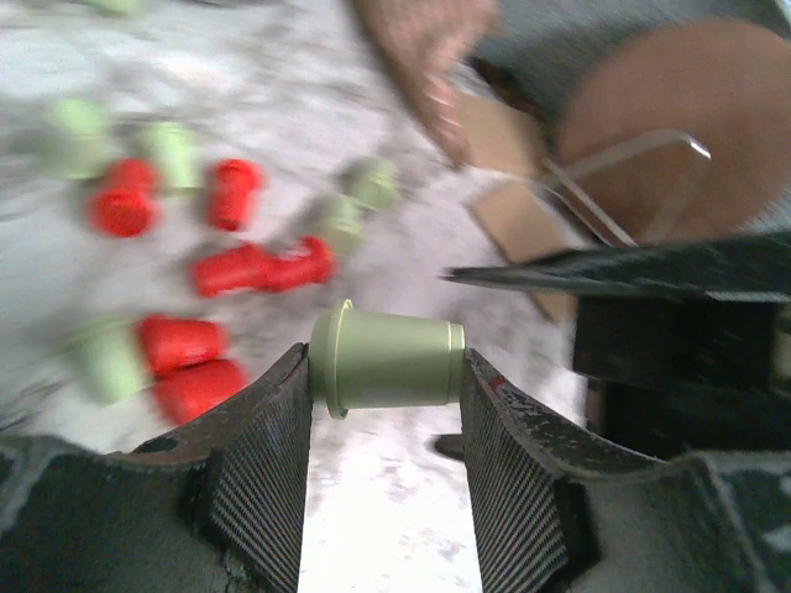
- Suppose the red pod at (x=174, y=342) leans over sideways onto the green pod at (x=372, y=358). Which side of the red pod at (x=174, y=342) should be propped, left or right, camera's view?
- Right
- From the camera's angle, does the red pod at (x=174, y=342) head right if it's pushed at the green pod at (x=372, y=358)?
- Yes
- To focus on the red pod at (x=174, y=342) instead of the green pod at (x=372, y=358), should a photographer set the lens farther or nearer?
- Farther
